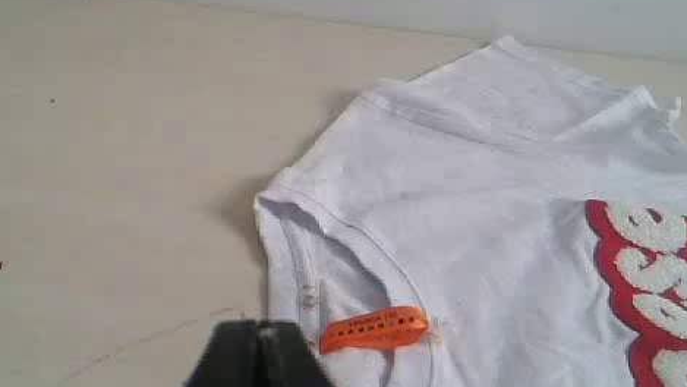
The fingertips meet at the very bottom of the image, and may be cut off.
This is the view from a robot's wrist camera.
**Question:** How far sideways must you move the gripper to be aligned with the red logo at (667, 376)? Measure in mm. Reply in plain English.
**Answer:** Compared with the fingertips, the red logo at (667, 376) sits off to the side by 193 mm right.

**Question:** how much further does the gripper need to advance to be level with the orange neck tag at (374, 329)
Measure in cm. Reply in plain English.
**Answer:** Projected onto the approach axis, the distance from the fingertips to the orange neck tag at (374, 329) comes to 19.2 cm.

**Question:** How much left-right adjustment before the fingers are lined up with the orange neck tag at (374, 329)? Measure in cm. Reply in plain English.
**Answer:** Lining my fingers up with the orange neck tag at (374, 329) takes a sideways move of 5.5 cm right.

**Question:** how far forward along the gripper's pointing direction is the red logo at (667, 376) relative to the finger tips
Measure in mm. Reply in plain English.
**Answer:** Looking down the gripper's axis, the fingertips are behind the red logo at (667, 376) by 189 mm.

